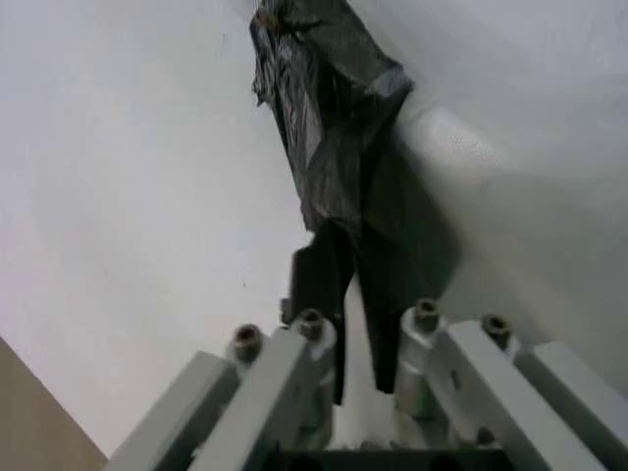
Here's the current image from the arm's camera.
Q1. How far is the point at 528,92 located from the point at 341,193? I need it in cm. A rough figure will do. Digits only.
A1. 8

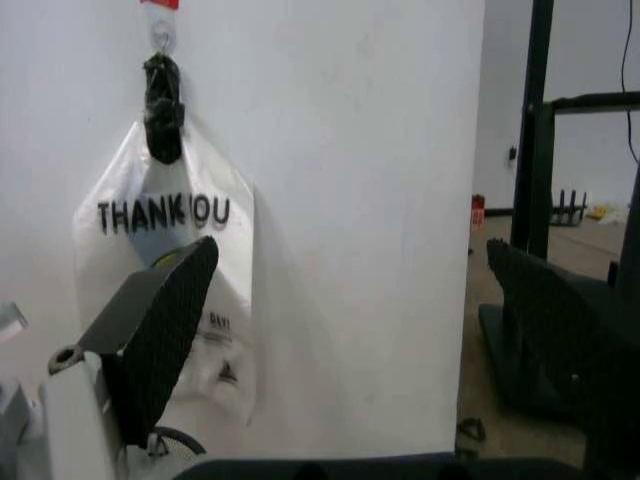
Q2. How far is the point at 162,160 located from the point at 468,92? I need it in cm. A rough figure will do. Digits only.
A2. 50

